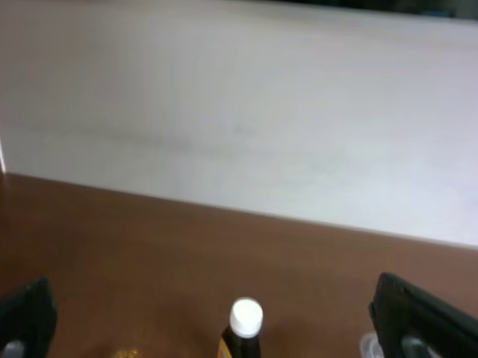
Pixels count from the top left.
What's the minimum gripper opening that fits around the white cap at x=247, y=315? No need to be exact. About 3 centimeters.
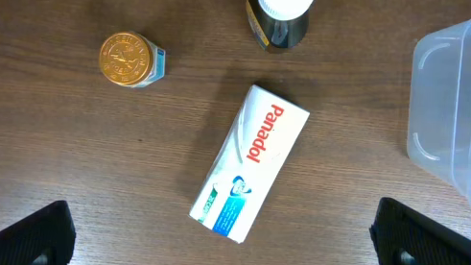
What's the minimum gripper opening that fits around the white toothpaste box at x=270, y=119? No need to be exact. About 5 centimeters.
